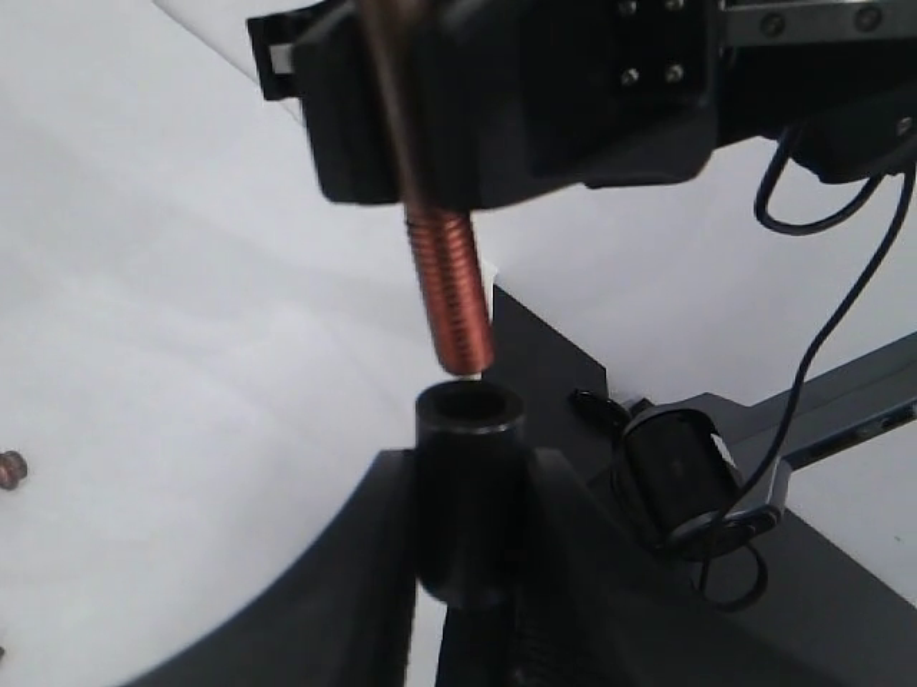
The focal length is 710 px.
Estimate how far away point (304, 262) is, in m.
0.577
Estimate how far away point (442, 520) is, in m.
0.106
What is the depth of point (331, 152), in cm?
9.0
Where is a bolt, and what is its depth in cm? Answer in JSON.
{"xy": [15, 468], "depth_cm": 33.0}
